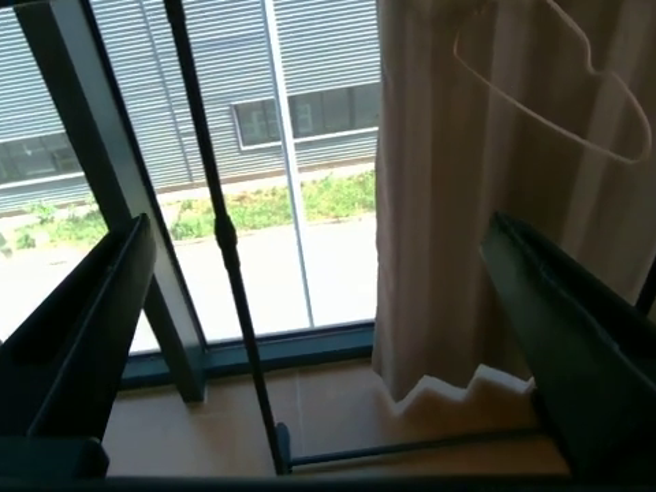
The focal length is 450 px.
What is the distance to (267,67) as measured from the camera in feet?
3.323

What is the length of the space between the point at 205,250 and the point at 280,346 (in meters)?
0.439

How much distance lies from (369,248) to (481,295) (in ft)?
1.228

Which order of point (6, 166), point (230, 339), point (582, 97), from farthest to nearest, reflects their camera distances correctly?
point (230, 339) > point (6, 166) > point (582, 97)

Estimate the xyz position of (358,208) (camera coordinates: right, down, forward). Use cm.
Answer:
(8.3, -10.9, 128.5)

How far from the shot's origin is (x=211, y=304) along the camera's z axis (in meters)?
1.447

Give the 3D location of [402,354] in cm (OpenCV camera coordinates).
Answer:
(19.6, 29.1, 122.3)

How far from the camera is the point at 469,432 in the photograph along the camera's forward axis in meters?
1.244

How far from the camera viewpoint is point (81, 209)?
48.91 inches

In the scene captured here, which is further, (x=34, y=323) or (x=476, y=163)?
(x=476, y=163)

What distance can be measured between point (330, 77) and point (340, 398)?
92.1 cm

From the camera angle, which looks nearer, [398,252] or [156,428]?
[398,252]

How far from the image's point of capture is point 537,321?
15.9cm

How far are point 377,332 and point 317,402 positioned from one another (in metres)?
0.300

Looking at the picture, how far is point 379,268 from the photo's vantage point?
3.649ft

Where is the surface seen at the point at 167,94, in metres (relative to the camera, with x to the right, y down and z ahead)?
(-0.383, -0.360, 1.025)

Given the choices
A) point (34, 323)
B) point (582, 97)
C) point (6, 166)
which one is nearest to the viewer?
point (34, 323)

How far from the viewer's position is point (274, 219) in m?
1.277

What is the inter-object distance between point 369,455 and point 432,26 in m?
1.036

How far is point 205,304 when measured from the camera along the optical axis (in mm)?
1443

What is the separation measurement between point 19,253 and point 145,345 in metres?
0.494

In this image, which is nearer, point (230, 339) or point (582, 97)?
point (582, 97)

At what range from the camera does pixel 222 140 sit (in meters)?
1.106
